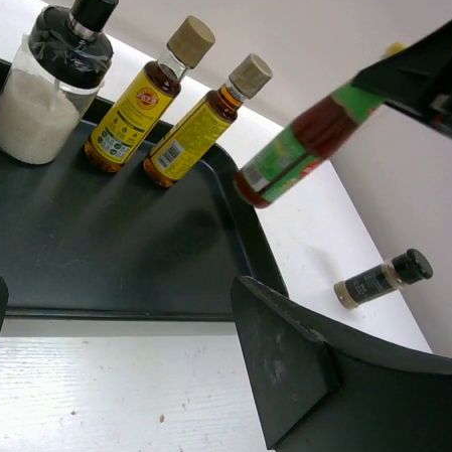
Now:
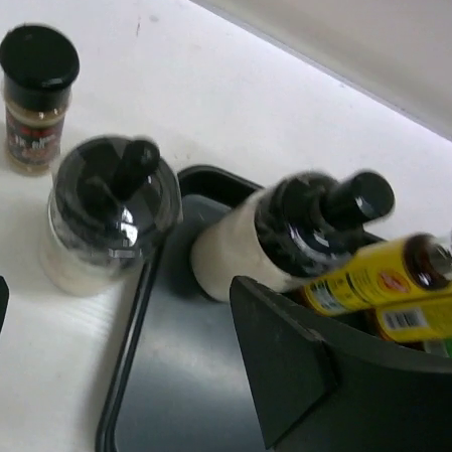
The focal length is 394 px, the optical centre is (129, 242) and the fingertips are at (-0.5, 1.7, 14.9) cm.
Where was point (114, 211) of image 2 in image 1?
out of view
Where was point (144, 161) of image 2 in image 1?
out of view
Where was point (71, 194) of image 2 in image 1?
out of view
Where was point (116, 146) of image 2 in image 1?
out of view
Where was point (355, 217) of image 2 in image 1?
[98, 6]
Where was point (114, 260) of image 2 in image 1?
out of view
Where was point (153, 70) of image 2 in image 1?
out of view
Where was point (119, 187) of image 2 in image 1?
out of view
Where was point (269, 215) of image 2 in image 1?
[37, 32]
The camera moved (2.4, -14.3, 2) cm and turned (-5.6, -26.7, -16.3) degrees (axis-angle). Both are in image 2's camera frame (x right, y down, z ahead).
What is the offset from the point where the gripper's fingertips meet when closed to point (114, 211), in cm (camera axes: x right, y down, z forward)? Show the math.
In image 1: out of view, so can't triangulate
Estimated depth ≈ 17.9 cm
Right of the camera = (x − centre x) × depth / focal length = (114 − 129) × 17.9 / 394 = -0.7 cm
Down from the camera = (y − centre y) × depth / focal length = (211 − 242) × 17.9 / 394 = -1.4 cm
From the fingertips = (right, down, depth) − fingertips = (-0.7, -1.4, 17.9) − (-0.5, 1.7, 14.9) = (-0.2, -3.1, 3.0) cm
If I closed now, would that point be between the fingertips? no
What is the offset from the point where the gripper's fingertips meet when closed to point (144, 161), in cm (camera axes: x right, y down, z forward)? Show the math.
In image 1: out of view, so can't triangulate
Estimated depth ≈ 15.1 cm
Right of the camera = (x − centre x) × depth / focal length = (144 − 129) × 15.1 / 394 = 0.6 cm
Down from the camera = (y − centre y) × depth / focal length = (161 − 242) × 15.1 / 394 = -3.1 cm
From the fingertips = (right, down, depth) − fingertips = (0.6, -3.1, 15.1) − (-0.5, 1.7, 14.9) = (1.1, -4.8, 0.2) cm
If I closed now, would that point be between the fingertips? no
